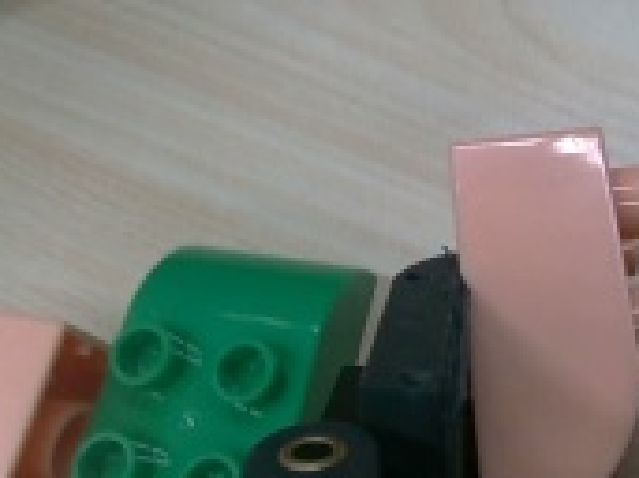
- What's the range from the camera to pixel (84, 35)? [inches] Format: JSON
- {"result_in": 7.4}
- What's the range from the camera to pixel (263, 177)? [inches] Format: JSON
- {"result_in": 6.3}
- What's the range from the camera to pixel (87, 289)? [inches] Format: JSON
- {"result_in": 6.4}
